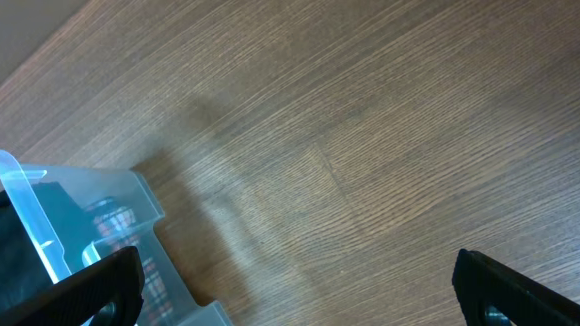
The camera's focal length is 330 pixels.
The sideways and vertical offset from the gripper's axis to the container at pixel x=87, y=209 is 7.7 inches to the left and 3.9 inches down.
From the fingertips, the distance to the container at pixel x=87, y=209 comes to 10.8 inches.
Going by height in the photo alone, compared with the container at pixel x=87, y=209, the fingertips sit lower.
